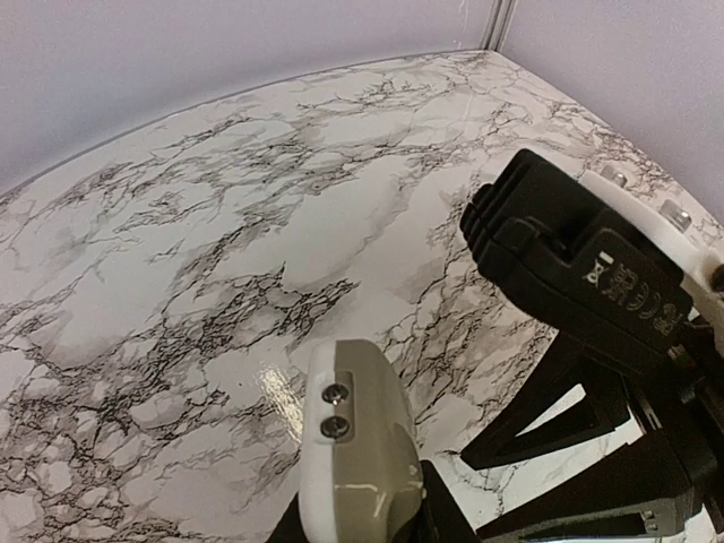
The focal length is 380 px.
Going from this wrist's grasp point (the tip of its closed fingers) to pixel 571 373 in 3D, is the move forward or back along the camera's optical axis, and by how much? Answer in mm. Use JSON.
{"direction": "forward", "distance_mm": 38}

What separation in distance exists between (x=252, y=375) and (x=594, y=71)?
2.320 ft

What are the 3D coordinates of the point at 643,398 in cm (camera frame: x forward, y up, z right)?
(9.4, -3.7, 8.6)

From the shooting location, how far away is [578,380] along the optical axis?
0.439ft

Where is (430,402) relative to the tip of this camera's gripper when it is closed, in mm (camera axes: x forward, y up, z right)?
(142, -25, 38)

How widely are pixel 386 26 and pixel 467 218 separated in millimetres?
583

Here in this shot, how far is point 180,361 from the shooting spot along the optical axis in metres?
0.229

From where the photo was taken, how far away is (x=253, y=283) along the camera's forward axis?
0.889 feet

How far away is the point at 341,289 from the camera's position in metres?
0.277

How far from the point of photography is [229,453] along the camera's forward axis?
20.1cm

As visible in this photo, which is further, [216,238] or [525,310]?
[216,238]

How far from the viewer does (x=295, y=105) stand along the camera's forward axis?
42.0 cm

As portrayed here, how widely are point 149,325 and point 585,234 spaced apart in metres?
0.268

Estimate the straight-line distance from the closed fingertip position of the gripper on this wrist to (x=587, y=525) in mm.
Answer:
93

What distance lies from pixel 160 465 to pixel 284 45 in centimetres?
51.2

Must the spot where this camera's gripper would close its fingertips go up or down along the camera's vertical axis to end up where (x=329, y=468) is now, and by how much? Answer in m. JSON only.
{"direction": "up", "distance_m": 0.023}

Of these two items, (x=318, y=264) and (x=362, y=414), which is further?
(x=318, y=264)

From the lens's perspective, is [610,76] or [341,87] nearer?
[341,87]

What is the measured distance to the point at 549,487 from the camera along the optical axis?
8.08 inches

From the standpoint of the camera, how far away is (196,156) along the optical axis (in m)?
0.349

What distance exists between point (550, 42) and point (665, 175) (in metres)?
0.327

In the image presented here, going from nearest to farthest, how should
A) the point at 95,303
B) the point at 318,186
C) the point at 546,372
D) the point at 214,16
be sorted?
1. the point at 546,372
2. the point at 95,303
3. the point at 318,186
4. the point at 214,16

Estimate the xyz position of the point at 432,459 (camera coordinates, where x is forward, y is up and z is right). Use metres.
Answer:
(0.213, -0.109, 0.039)

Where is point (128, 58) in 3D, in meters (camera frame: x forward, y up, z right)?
(0.335, 0.260, -0.283)

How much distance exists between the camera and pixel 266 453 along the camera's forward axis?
8.04 inches

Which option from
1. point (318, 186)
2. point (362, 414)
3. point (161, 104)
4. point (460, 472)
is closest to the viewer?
point (362, 414)

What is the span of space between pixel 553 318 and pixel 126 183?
388 millimetres
